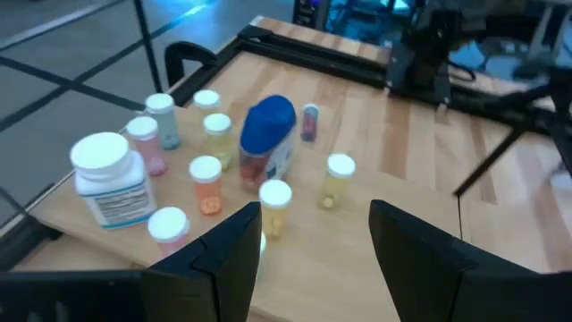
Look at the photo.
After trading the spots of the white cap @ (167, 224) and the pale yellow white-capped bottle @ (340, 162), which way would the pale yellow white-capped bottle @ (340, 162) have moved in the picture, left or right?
Left
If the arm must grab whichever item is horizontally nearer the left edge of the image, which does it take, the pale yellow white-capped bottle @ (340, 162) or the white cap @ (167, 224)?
The white cap
